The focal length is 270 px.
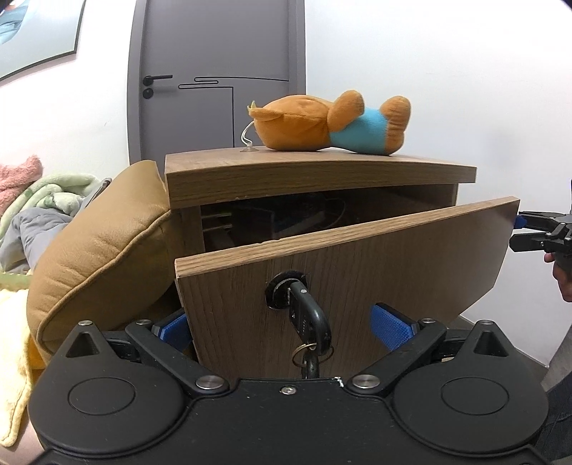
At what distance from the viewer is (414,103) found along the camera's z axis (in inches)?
30.71

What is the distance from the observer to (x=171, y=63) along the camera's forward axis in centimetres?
98.5

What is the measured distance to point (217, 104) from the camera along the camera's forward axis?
1.19 m

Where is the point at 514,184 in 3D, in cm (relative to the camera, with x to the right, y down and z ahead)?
(63.7, -15.6, 54.4)

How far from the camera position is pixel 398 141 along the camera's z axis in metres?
0.29

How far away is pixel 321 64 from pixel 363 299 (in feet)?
4.49

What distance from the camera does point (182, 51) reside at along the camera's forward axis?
988 millimetres

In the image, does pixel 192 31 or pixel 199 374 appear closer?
pixel 199 374

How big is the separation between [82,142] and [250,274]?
4.142 ft

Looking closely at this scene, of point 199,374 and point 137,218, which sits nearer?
point 199,374

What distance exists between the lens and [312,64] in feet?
3.96

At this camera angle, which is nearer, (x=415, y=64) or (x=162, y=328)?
(x=162, y=328)

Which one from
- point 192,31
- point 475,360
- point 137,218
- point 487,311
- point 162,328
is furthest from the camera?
point 192,31

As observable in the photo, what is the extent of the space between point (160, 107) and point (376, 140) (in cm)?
115.8

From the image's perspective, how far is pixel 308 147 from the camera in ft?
1.07

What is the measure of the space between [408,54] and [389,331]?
3.300 ft

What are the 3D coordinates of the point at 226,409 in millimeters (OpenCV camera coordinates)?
(-14, 38, 50)

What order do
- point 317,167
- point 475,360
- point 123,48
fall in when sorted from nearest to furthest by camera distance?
1. point 475,360
2. point 317,167
3. point 123,48

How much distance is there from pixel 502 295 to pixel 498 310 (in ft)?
0.18

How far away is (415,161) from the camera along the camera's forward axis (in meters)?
0.25

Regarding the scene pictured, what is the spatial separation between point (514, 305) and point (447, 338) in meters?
0.85

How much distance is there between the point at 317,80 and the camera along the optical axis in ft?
3.96

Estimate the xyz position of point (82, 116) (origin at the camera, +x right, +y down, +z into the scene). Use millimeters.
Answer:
(-924, -548, 821)
